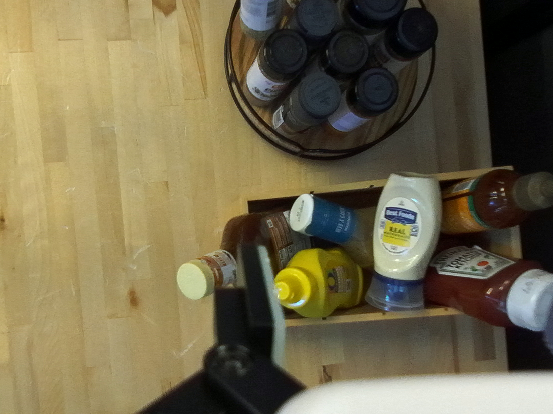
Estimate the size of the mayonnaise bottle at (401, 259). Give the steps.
True size ≈ 13.8 cm
Edges: (394, 310), (415, 174)
Size in pixels = √((415 − 394)² + (310 − 174)²) = 138 px
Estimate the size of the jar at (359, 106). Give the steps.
True size ≈ 8.2 cm
Edges: (336, 130), (392, 74)
Size in pixels = √((392 − 336)² + (130 − 74)²) = 79 px
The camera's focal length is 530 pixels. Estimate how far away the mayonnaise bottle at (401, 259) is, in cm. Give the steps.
Distance from the camera = focal length × true size ÷ size in pixels = 530 × 13.8 ÷ 138 = 53.0 cm
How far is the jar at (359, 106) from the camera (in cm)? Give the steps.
Distance from the camera = focal length × true size ÷ size in pixels = 530 × 8.2 ÷ 79 = 55.0 cm
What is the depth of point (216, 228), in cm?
62.9
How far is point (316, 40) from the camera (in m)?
0.504
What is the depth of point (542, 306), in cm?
42.1
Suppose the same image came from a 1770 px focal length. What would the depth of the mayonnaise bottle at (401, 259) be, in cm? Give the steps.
Distance from the camera = focal length × true size ÷ size in pixels = 1770 × 13.8 ÷ 138 = 177.0 cm
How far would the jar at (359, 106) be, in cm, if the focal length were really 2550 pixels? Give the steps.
Distance from the camera = focal length × true size ÷ size in pixels = 2550 × 8.2 ÷ 79 = 264.7 cm
